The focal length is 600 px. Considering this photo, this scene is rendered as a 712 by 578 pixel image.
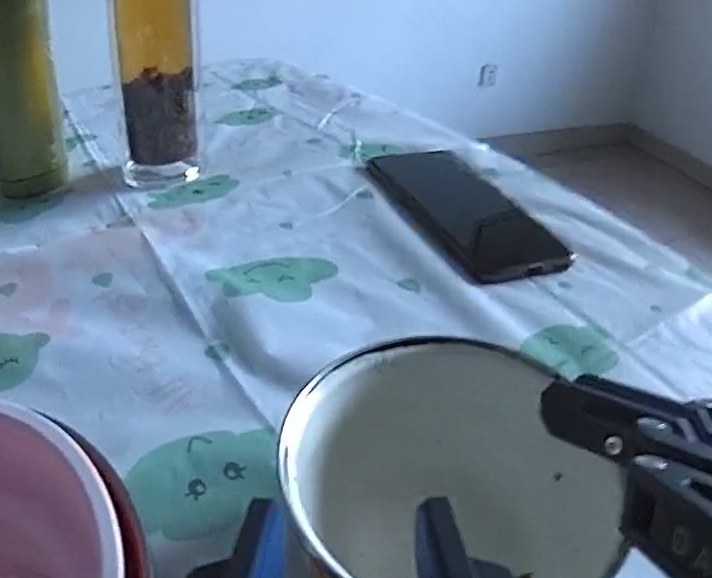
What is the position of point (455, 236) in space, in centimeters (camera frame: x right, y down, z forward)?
(5.9, -3.2, 34.8)

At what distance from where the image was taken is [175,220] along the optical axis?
0.36m

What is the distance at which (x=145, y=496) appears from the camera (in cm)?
19.3

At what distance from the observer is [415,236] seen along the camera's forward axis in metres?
0.36

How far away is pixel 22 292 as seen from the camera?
0.949ft

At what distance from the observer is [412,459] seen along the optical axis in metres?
0.19

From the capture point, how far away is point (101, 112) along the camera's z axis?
1.799 ft

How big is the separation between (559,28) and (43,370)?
2.76 m

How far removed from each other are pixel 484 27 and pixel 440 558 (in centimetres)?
249.4

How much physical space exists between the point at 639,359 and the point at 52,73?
1.391 ft

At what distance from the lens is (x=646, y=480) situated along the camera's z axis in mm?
111

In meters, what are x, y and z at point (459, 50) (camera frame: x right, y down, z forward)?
(0.418, -0.980, 2.259)

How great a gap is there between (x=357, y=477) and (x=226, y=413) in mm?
69

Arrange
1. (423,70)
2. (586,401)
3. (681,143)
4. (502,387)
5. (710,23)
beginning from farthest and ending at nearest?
(681,143) > (710,23) > (423,70) > (502,387) > (586,401)

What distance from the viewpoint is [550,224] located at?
387mm

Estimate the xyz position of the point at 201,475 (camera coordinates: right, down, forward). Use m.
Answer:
(-0.056, 0.067, 0.202)

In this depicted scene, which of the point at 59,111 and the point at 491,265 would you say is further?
the point at 59,111

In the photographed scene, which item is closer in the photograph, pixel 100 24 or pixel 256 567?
pixel 256 567

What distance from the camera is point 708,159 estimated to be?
8.939ft

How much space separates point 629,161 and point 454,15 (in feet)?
4.36

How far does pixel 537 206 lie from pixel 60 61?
1.59 m

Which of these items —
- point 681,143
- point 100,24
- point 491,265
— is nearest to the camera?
point 491,265
